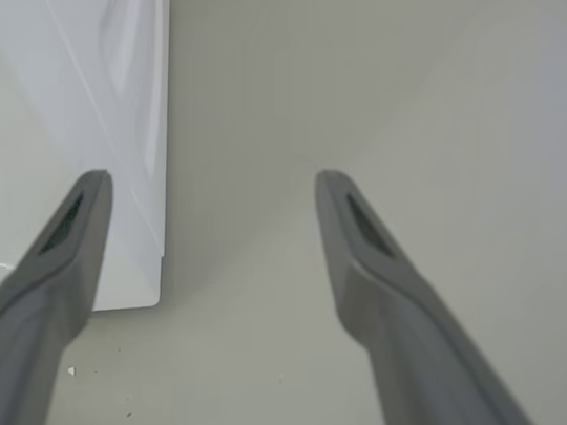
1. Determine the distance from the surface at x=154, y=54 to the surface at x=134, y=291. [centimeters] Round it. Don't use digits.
twenty-seven centimetres
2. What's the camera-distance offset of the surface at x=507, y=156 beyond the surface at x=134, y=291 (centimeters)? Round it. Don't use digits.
thirteen centimetres
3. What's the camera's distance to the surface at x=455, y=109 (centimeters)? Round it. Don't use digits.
fifty-six centimetres
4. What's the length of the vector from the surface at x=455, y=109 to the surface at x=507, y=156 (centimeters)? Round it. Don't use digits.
seven centimetres
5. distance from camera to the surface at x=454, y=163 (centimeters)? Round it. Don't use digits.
fifty-three centimetres
